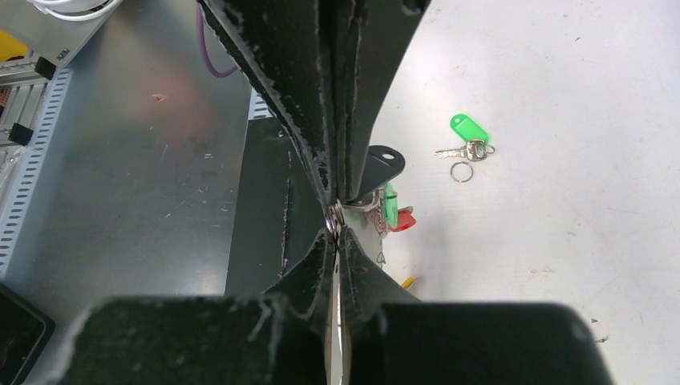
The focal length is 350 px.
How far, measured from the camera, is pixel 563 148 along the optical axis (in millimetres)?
356

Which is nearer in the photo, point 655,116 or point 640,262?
point 640,262

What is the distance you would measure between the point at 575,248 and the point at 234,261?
0.352 meters

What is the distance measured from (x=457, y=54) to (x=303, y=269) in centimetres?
40.6

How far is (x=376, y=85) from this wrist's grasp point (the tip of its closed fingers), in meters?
0.080

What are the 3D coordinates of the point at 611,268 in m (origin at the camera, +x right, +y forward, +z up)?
(0.246, 0.312, -0.066)

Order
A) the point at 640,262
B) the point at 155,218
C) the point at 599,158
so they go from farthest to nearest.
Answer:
the point at 155,218 > the point at 599,158 > the point at 640,262

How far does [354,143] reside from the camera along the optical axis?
99 millimetres

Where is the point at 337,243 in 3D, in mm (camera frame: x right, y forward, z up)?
(-1, 126, -17)

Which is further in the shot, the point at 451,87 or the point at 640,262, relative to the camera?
the point at 451,87

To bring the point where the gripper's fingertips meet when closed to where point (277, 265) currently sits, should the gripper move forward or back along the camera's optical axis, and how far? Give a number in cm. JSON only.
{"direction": "forward", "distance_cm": 23.6}

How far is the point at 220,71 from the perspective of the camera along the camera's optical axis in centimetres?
49.9

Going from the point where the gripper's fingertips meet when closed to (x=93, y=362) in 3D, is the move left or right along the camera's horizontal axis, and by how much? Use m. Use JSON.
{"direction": "left", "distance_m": 0.020}

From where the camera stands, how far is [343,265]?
102mm

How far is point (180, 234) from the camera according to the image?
1.393 feet

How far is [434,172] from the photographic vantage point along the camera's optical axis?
37.8 centimetres

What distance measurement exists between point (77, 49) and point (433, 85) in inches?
22.33

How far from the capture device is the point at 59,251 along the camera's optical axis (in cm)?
45.8

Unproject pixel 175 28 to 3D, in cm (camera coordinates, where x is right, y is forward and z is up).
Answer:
(-26.5, 55.0, 26.8)

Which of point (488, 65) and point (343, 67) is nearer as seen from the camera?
point (343, 67)

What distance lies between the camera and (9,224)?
0.495m

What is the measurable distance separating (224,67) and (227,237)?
25.3 cm

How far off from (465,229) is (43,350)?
1.683 ft

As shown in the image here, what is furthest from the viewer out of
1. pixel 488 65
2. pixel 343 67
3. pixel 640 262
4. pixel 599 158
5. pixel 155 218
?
pixel 155 218

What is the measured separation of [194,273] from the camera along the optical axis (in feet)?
1.323

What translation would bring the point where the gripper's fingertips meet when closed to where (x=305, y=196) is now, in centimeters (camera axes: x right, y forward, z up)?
(-4.0, 25.5, 1.6)

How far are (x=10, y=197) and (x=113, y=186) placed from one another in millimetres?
183
